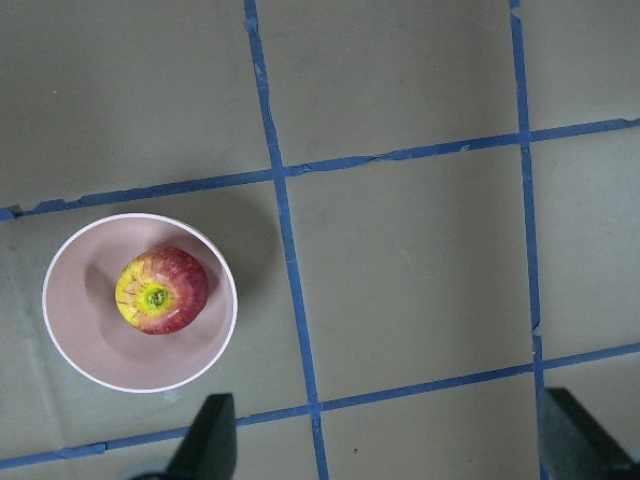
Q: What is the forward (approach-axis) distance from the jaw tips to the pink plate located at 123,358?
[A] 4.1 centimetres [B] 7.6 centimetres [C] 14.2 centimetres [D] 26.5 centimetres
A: D
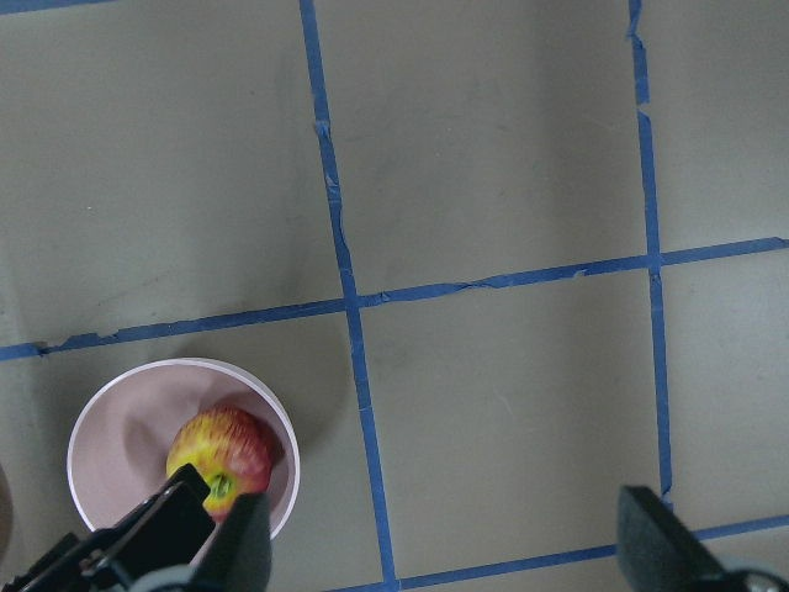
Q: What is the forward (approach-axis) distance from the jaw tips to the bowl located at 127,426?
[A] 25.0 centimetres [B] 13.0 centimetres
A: A
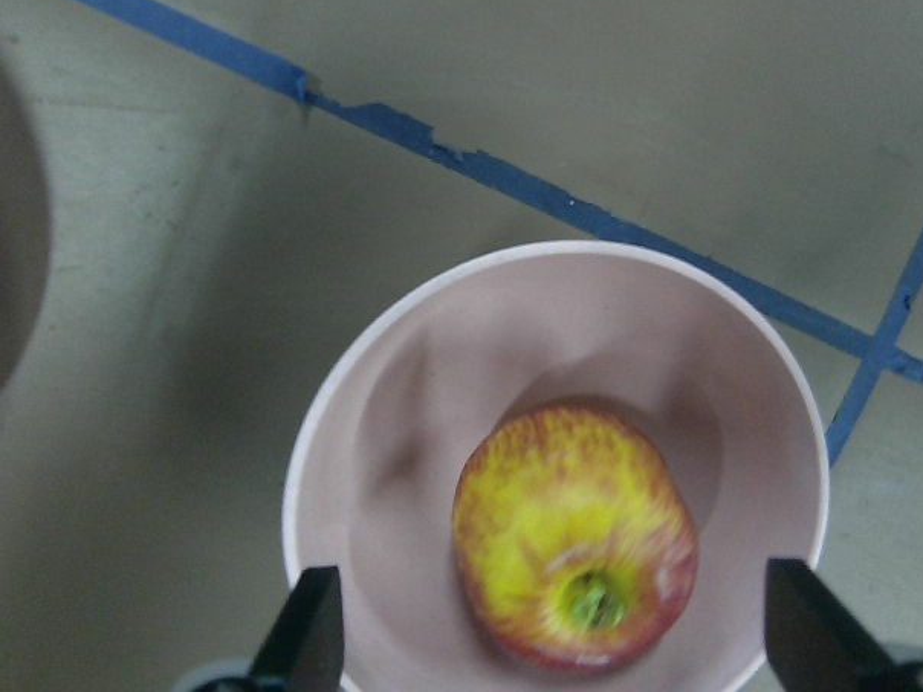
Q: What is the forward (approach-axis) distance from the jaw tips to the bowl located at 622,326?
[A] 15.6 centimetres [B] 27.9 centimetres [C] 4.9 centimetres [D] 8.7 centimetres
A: D
